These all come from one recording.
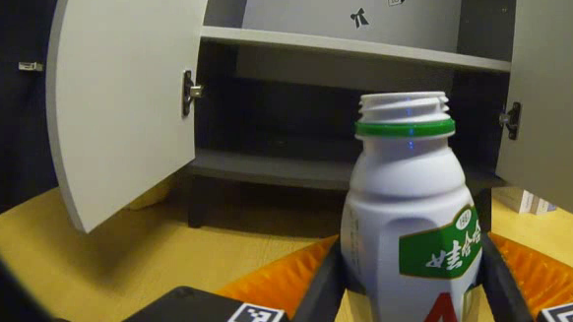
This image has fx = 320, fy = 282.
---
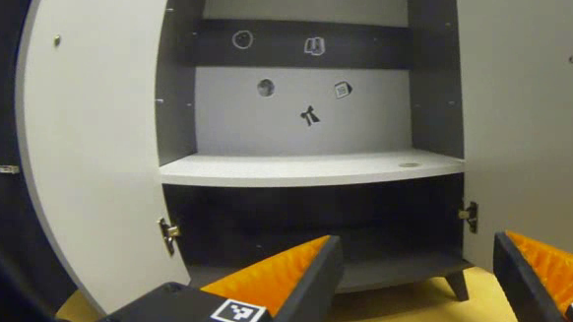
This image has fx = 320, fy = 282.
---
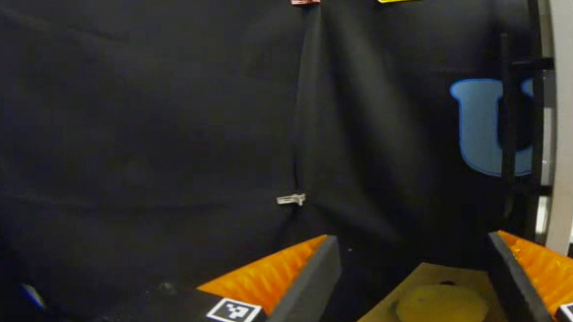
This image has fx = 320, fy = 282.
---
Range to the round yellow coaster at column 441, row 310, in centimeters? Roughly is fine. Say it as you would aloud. fifty-eight centimetres
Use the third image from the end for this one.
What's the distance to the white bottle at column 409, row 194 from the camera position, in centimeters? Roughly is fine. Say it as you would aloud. ten centimetres
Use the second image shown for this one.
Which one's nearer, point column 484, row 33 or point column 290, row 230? point column 484, row 33
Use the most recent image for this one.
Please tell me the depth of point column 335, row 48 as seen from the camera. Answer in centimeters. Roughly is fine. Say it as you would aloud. ninety-eight centimetres
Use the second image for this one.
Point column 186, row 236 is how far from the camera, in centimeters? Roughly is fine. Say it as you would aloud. fifty-four centimetres
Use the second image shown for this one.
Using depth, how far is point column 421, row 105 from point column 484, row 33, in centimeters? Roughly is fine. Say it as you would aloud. twenty-nine centimetres
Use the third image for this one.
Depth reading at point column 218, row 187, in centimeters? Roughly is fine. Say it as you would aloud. eighty-three centimetres
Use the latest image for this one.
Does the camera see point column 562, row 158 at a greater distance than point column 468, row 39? no
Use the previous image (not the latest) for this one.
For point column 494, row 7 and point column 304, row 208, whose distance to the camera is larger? point column 304, row 208
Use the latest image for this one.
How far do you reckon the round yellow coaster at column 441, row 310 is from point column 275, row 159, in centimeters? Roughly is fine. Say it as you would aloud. sixty-five centimetres
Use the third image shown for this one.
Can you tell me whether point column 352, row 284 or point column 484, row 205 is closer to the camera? point column 484, row 205
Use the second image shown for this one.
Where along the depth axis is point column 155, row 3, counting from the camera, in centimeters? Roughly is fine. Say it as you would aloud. thirty-six centimetres
